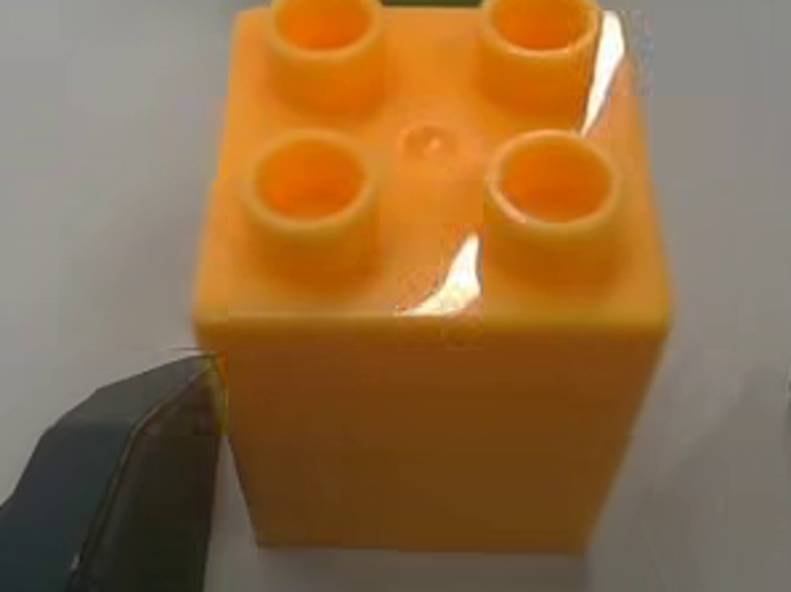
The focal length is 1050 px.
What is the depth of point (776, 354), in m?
0.107
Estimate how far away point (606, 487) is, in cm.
8.6
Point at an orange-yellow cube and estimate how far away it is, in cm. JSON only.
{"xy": [431, 301], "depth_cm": 7.3}
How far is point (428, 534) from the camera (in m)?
0.094
